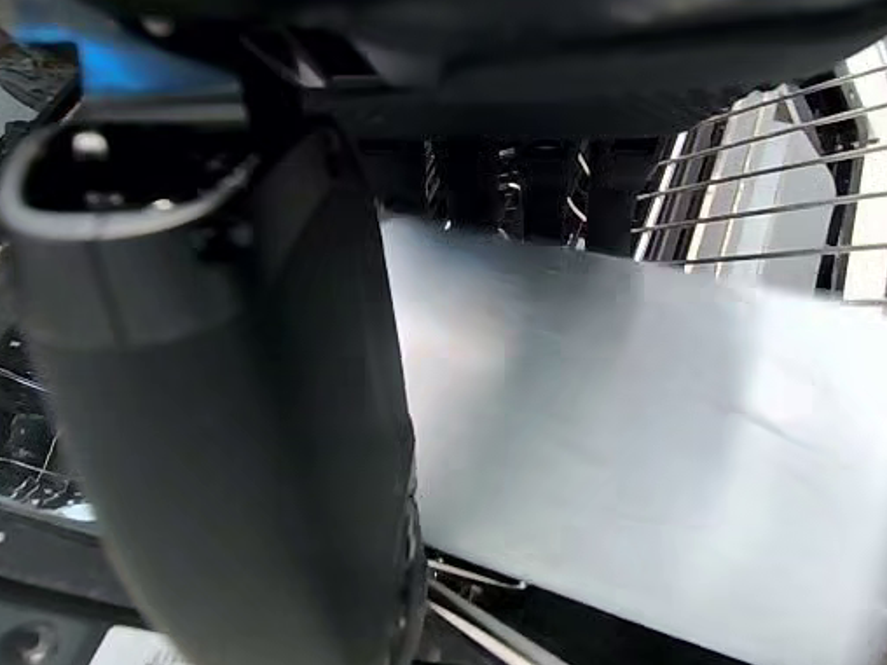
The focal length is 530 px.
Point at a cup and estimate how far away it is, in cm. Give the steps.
Position in the image: (646, 430)
Edge pixels: (612, 614), (677, 271)
Apparent span = sqrt((677 - 612)^2 + (614 - 271)^2) = 349 px
Real span ≈ 6.4 cm
Distance = focal length * real span / apparent span = 530 * 6.4 / 349 = 9.7 cm
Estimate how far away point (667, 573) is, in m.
0.095
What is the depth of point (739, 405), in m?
0.099
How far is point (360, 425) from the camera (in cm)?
6.7
